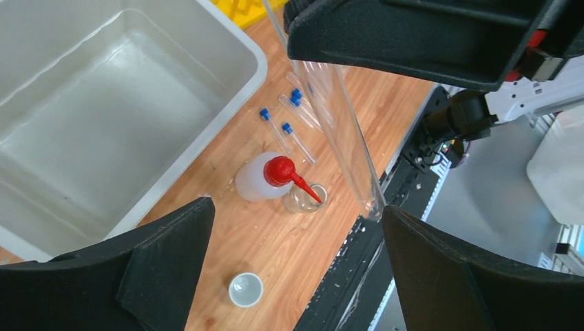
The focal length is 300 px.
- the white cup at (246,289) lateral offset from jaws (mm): 71 left
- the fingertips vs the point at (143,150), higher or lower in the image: lower
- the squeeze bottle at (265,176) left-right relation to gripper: left
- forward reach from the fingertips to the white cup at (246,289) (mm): 52
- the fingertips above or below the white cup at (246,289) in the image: above
